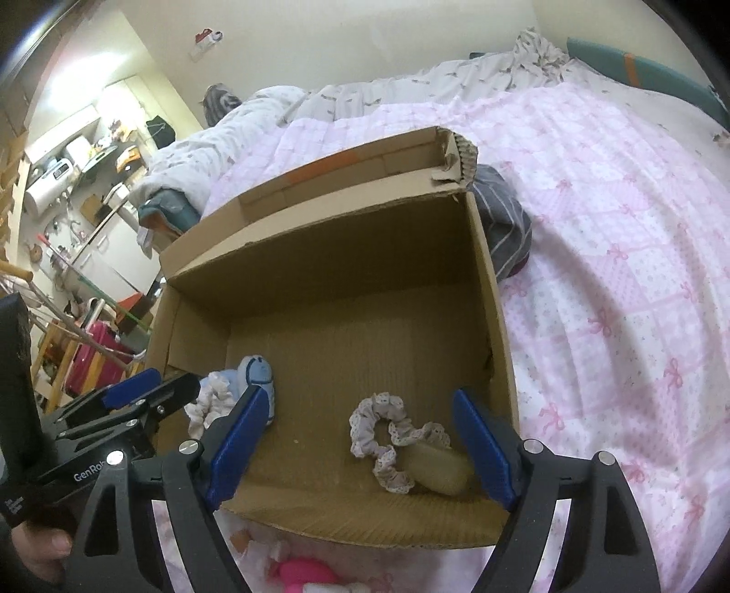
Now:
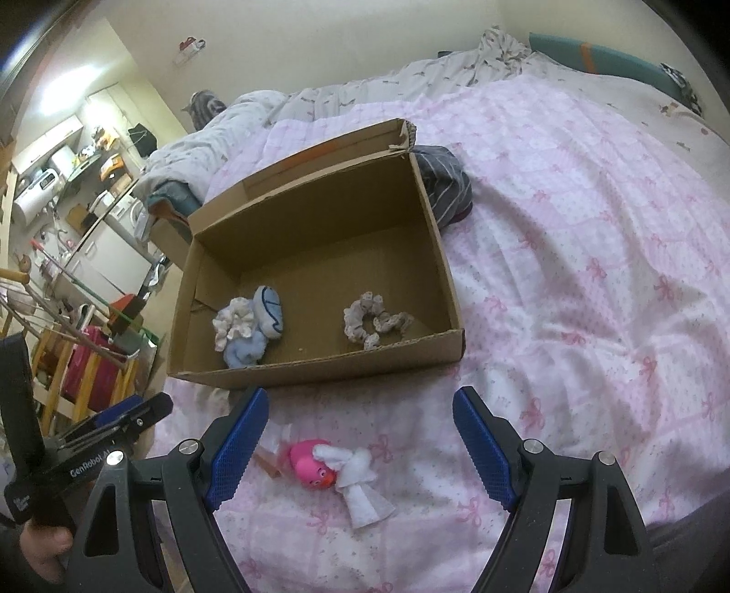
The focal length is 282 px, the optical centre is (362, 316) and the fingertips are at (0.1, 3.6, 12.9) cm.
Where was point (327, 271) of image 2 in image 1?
[335, 341]
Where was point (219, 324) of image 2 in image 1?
[192, 410]
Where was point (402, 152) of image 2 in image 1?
[454, 188]
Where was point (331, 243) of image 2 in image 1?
[343, 299]
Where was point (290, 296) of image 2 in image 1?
[288, 368]
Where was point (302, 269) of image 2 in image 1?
[303, 331]
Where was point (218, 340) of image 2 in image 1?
[193, 431]
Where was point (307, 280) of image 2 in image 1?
[309, 349]
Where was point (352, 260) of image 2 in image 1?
[369, 329]
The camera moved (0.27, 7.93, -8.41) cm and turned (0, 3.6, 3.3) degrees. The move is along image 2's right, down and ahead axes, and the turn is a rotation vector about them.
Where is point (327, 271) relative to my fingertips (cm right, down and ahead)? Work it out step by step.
Same point in image 1: (335, 341)
Lens distortion: small
Corrected for the turn = (335, 341) rotated by (0, -3.6, -3.3) degrees = (318, 343)
Disparity in y = 343 - 271 = 72 px
Pixels from centre = 343 - 316 = 27 px
Depth = (focal length * move down - pixels from centre * move ahead) / disparity = (282 * 7.93 - 27 * (-8.41)) / 72 = (2236.26 - (-227.07)) / 72 = 2463.33 / 72 = 34.2 cm
Right of the camera = (x - centre x) * depth / focal length = (327 - 362) * 34.2 / 282 = -4.2 cm
Down from the camera = (y - centre y) * depth / focal length = (271 - 316) * 34.2 / 282 = -5.5 cm
Offset = (right, down, depth) - fingertips = (-4.2, -5.5, 34.2) - (0.1, 3.6, 12.9) = (-4.3, -9.1, 21.3) cm
Between the fingers? no
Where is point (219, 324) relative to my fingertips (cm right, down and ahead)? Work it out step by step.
Same point in image 1: (192, 410)
Lens distortion: too large to triangulate
Depth by eye: about 27.1 cm
Right of the camera: about -15.2 cm
Down from the camera: about 0.9 cm
Offset = (right, down, depth) - fingertips = (-15.2, 0.9, 27.1) - (0.1, 3.6, 12.9) = (-15.3, -2.7, 14.2) cm
Between the fingers? no
